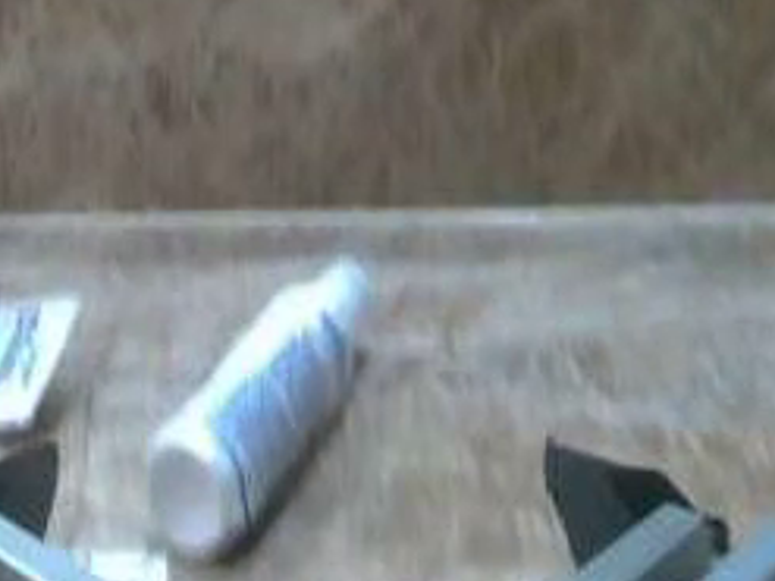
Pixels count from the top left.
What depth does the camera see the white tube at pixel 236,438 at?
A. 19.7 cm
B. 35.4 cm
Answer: B
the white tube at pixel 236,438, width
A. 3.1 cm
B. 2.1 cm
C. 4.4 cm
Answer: C
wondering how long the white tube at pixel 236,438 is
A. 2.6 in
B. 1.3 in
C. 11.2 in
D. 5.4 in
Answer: D
